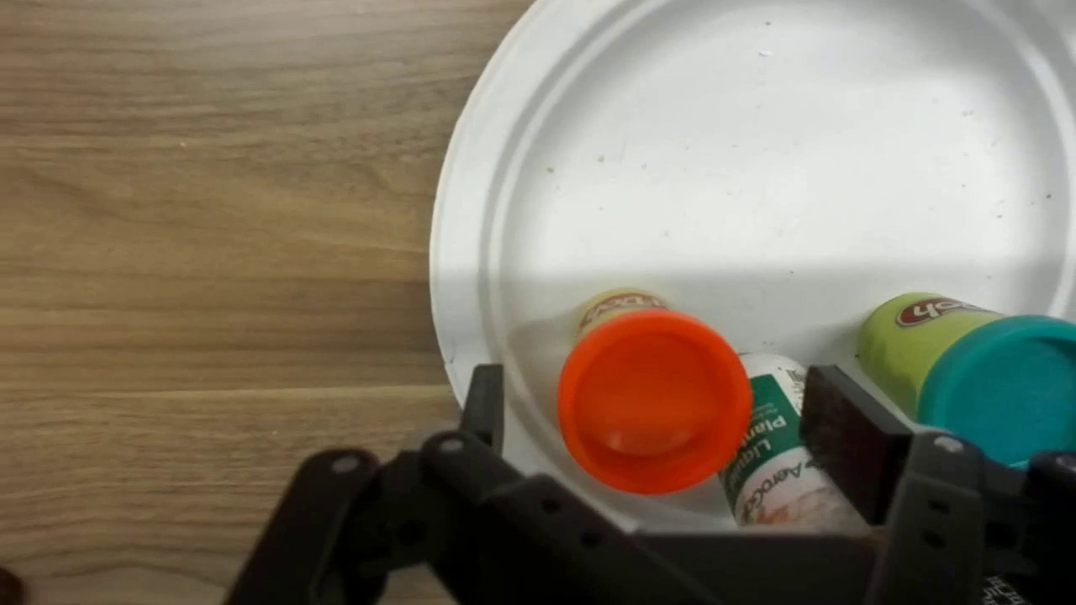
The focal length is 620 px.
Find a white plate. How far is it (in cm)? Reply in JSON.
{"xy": [782, 143], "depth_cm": 19.4}
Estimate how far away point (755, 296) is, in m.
0.209
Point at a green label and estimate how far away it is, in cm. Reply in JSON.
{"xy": [779, 445], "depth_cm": 15.9}
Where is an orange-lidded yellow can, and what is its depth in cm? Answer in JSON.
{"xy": [651, 404], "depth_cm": 16.3}
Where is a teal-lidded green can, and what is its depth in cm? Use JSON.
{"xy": [1000, 386], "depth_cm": 16.4}
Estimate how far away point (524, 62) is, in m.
0.170
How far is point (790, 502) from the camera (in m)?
0.146
